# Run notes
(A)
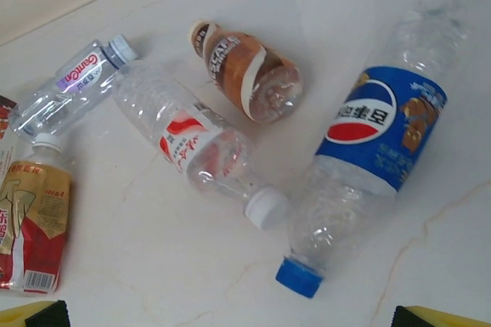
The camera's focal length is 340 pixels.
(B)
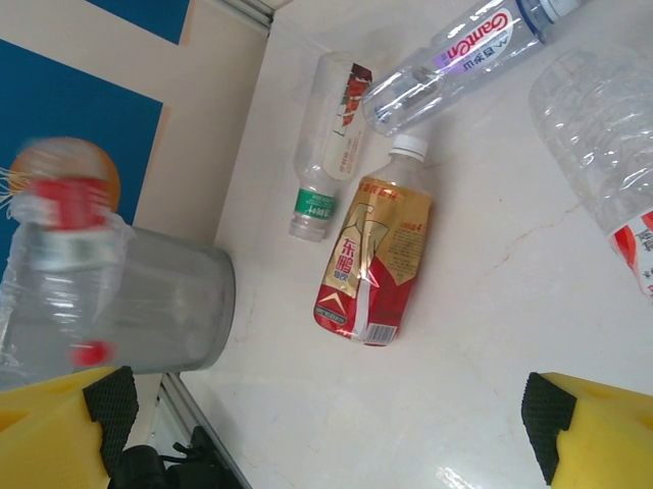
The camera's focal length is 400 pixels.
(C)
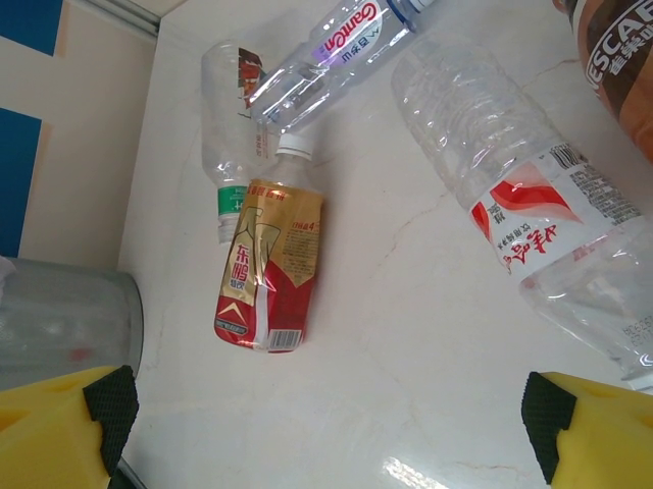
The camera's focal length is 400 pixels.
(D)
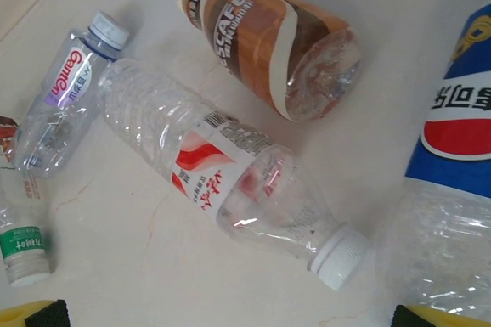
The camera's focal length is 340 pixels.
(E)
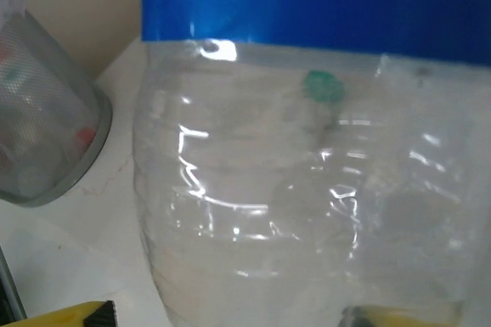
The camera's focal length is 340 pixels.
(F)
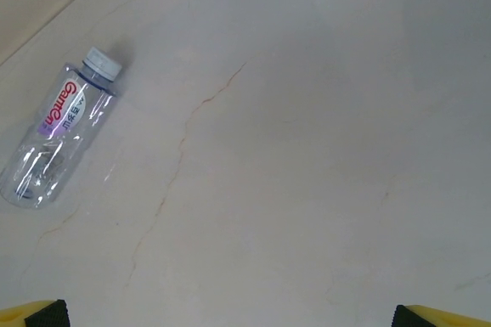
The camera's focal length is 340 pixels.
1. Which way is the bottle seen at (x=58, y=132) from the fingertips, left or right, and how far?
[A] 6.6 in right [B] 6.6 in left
B
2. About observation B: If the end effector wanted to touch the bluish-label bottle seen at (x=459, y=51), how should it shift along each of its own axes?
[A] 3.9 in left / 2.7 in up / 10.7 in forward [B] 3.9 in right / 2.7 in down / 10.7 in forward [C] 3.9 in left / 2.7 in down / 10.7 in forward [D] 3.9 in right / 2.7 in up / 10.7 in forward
D
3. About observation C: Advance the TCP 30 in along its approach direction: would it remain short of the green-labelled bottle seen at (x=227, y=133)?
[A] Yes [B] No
B
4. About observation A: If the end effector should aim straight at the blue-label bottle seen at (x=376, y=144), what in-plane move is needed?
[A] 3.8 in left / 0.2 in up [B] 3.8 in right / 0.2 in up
B
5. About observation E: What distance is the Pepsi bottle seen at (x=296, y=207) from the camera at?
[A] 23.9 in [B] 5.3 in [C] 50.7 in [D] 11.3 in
D
